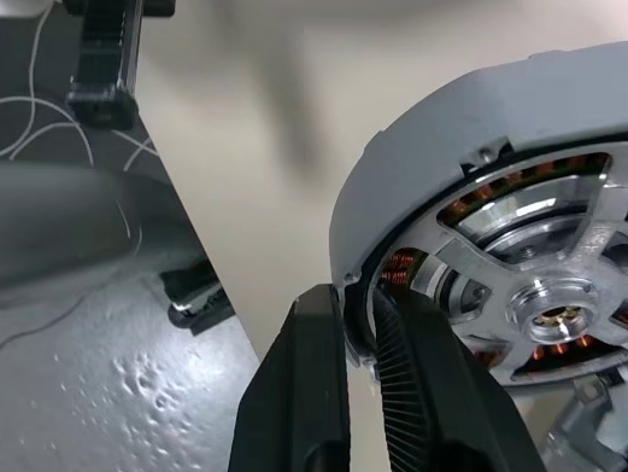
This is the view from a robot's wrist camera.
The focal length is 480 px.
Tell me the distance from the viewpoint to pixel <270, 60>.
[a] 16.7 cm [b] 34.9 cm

a

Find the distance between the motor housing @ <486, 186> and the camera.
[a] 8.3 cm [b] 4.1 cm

a

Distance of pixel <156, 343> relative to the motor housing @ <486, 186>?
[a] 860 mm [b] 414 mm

a

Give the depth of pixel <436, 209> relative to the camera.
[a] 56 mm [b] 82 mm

b

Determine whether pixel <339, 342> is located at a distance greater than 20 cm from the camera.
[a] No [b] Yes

a

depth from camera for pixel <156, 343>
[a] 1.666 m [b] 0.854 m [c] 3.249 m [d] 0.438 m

b

